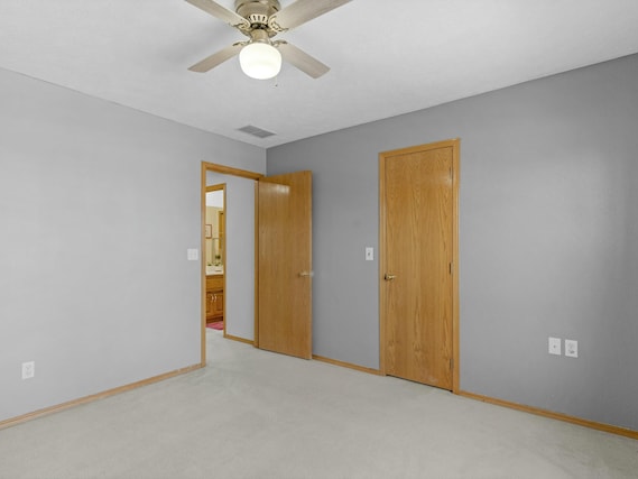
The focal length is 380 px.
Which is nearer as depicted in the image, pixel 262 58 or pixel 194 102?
pixel 262 58

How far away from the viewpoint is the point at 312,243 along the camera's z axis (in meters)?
4.19

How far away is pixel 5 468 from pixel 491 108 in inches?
158

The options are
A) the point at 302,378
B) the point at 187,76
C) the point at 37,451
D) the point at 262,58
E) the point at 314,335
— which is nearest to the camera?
the point at 262,58

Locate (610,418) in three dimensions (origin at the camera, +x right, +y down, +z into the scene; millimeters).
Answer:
(1921, 1184, 2545)

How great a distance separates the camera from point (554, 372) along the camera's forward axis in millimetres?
2751

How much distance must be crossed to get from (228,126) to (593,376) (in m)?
3.67

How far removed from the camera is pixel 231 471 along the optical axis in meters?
2.09

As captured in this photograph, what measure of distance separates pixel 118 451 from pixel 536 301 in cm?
299

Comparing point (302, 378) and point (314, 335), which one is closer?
point (302, 378)

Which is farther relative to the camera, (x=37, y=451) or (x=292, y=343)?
(x=292, y=343)

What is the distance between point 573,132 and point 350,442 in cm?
259

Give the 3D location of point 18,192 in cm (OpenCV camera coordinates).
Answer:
(-214, -33, 267)

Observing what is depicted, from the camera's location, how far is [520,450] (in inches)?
91.5

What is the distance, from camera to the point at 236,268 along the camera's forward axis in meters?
5.06

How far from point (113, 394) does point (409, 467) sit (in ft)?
7.98

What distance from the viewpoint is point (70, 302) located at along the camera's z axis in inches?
115

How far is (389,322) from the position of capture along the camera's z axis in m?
3.63

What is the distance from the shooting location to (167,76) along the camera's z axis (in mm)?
2751

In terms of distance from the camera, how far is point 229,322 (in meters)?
5.11

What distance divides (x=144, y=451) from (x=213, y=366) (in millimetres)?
1639

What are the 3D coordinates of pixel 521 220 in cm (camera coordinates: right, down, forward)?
(153, -14, 290)

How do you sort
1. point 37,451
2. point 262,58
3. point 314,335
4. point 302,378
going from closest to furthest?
point 262,58, point 37,451, point 302,378, point 314,335
